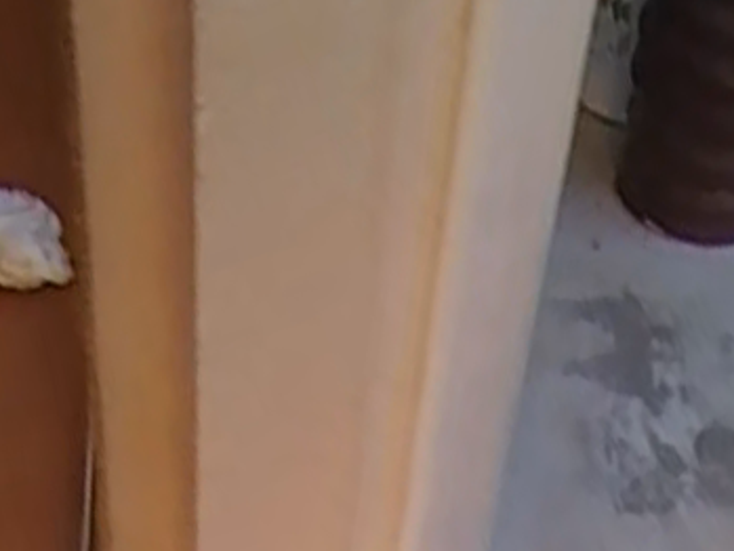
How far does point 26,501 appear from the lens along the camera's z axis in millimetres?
557

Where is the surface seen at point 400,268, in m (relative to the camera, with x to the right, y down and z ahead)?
(0.002, -0.001, 0.101)

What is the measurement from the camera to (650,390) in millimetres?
1901

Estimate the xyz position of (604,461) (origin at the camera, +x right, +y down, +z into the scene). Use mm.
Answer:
(301, 236, 1766)

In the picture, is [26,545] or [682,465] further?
[682,465]

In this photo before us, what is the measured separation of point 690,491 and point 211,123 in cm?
173.8

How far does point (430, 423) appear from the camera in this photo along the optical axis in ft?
0.359

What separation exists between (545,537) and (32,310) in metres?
1.097

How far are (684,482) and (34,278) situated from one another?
1.250 metres

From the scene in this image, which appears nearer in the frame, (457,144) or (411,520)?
(457,144)

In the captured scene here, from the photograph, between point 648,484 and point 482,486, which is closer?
point 482,486

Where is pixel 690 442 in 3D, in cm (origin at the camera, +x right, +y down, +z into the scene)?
(42.8, 22.1, 184.3)

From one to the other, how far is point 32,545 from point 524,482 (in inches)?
47.03

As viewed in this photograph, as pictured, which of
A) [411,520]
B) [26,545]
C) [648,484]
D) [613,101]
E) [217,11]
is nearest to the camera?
[217,11]

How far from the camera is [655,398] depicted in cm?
189.9

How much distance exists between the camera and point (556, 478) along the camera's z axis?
1.723 m

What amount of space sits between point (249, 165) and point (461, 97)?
15 millimetres

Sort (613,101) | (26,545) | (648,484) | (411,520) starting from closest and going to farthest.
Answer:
(411,520) → (26,545) → (648,484) → (613,101)

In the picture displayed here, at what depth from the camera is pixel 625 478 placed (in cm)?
176.9

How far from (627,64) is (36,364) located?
60.40 inches

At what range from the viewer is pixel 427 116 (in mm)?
93

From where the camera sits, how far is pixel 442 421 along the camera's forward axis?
110mm

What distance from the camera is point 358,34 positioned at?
88mm
